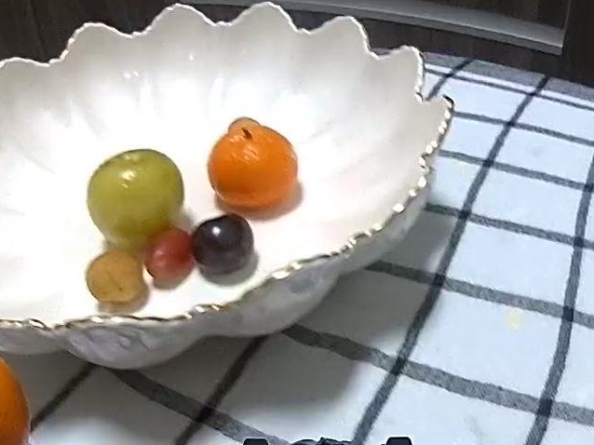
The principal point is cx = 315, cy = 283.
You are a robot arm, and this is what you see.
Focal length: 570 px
1. With axes x right, y forward, z up, give the vector in metres that goes from the camera to the dark grape.
(-0.044, 0.243, 0.025)
2. where is the green plum relative to the camera? answer as x, y, z in metres, using x right, y forward, z up.
(-0.086, 0.242, 0.047)
3. Give me the signed offset of the small mandarin from the camera along each of the axes x right, y forward, z up, in metres.
(-0.035, 0.267, 0.064)
